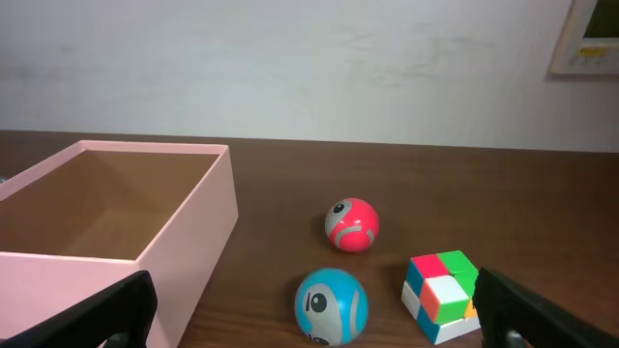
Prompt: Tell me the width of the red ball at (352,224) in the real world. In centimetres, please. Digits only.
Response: 6

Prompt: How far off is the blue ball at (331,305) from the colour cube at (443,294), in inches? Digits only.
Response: 3

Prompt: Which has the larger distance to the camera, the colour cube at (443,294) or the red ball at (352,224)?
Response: red ball

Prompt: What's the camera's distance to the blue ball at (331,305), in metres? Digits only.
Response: 0.23

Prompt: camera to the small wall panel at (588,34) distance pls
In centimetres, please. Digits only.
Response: 48

